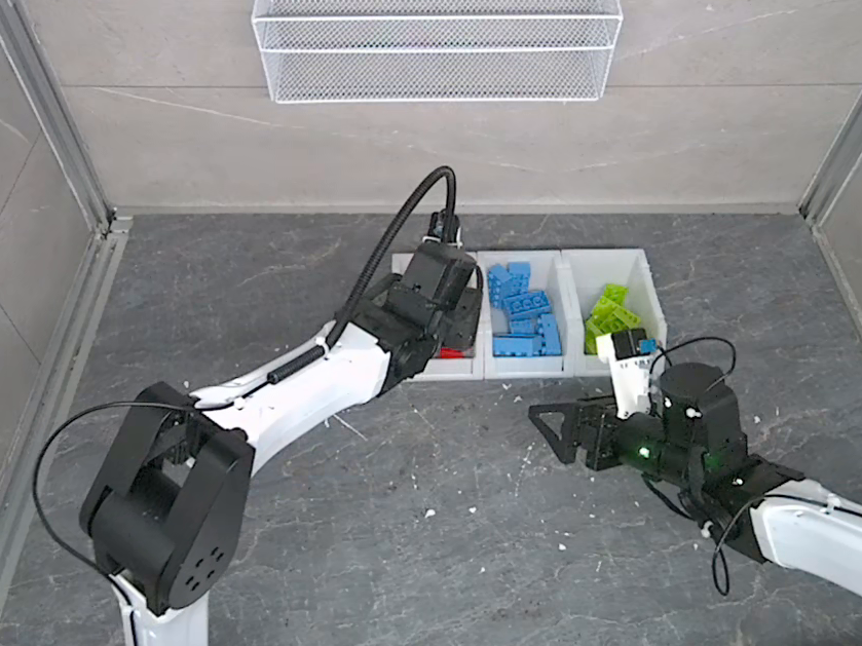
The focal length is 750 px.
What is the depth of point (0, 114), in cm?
98.0
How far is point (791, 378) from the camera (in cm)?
103.8
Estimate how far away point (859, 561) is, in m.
0.541
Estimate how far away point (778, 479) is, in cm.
65.1
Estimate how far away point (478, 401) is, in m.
1.011
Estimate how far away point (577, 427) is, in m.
0.774
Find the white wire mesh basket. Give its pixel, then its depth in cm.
(560, 48), 89.6 cm
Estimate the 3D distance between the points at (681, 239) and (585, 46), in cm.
43.8
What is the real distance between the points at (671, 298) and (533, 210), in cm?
26.5
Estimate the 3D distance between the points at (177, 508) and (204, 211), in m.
0.826
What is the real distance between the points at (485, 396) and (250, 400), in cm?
52.8
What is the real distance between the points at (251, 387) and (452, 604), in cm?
44.2
